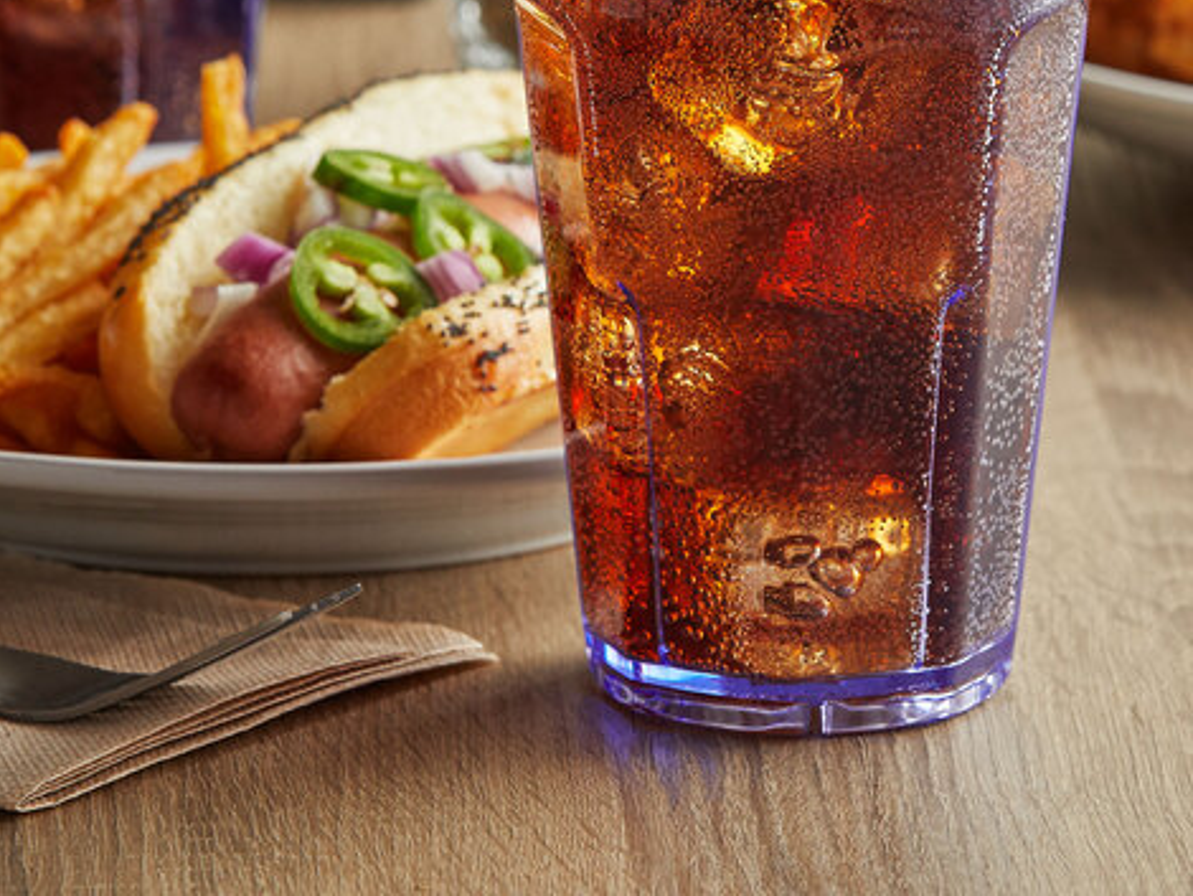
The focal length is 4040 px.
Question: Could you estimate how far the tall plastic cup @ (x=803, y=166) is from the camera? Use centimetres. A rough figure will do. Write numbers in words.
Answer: fifty-five centimetres

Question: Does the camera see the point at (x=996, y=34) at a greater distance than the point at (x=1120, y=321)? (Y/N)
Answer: N

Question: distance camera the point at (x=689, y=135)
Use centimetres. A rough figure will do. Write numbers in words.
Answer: fifty-five centimetres

